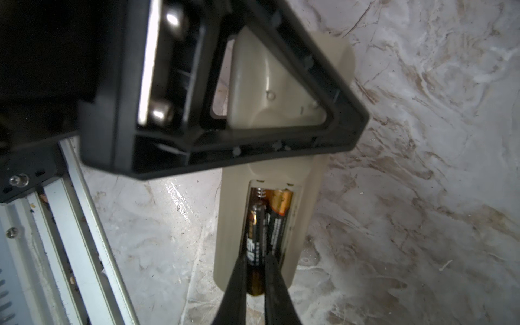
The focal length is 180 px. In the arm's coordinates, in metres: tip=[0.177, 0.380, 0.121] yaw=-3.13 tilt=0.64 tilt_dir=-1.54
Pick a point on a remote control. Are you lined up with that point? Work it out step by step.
Remote control: pixel (233, 225)
Where the gripper would land if it went straight down: (253, 264)
Error right in the picture ≈ -0.010 m
Error up in the picture ≈ 0.020 m
Picture right, in the arm's axes = (cos(yaw), sin(yaw)) = (cos(-3.13), sin(-3.13)) = (-1.000, -0.012)
Picture up, in the arm's axes = (-sin(yaw), cos(yaw)) = (0.012, -1.000)
Move = error right × picture right + error up × picture up = -0.010 × (-1.000, -0.012) + 0.020 × (0.012, -1.000) = (0.010, -0.020) m
Target = tip + move = (0.177, 0.380) + (0.010, -0.020) = (0.187, 0.360) m
Length of the move = √(0.010² + (-0.020)²) = 0.022 m
Lined up (within 0.02 m)? 0.022 ≥ 0.02, so no
